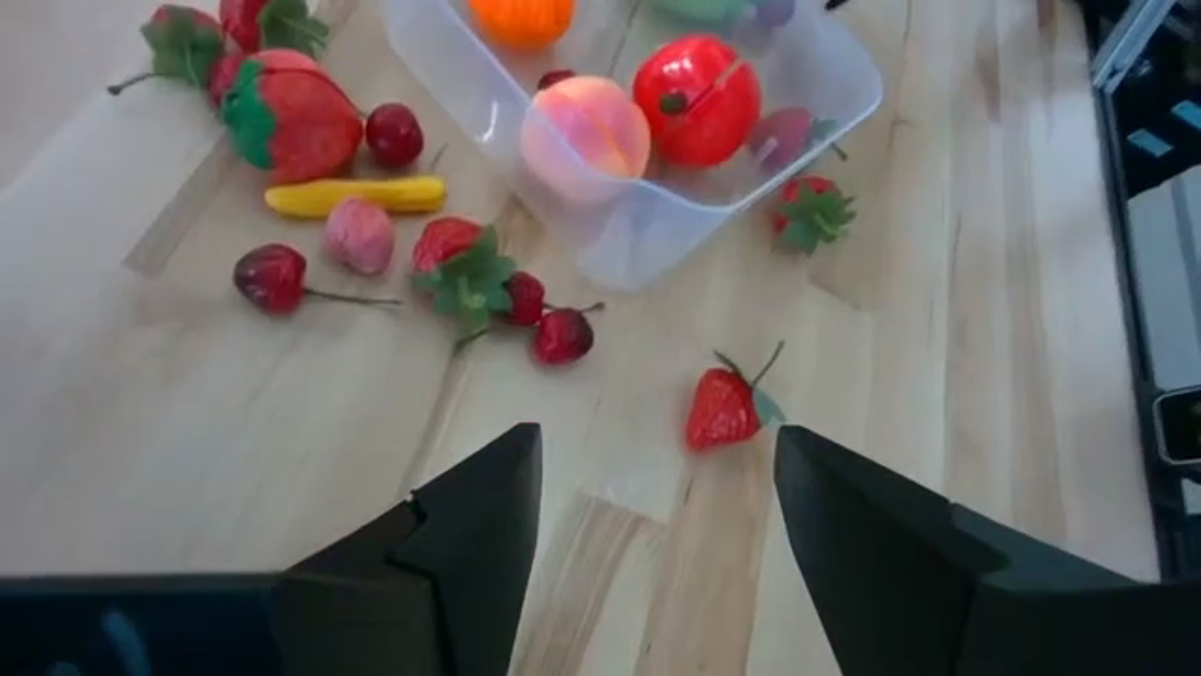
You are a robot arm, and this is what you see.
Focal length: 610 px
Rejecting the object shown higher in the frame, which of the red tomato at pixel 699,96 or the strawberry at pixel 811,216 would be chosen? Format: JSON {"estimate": "the strawberry"}
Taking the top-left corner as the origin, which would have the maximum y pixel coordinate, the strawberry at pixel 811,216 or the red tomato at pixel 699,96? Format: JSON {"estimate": "the strawberry"}
